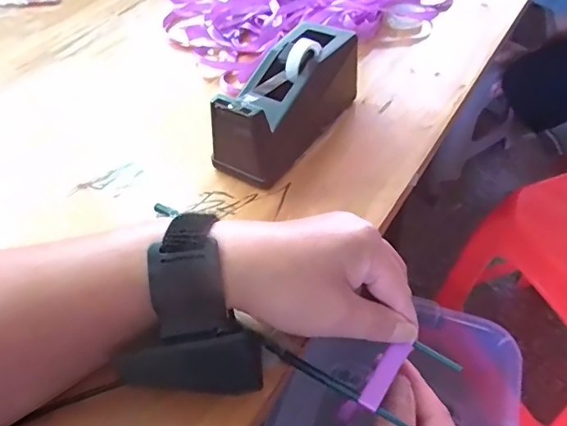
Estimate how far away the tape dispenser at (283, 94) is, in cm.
38.8
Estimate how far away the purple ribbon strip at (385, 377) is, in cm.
25.6
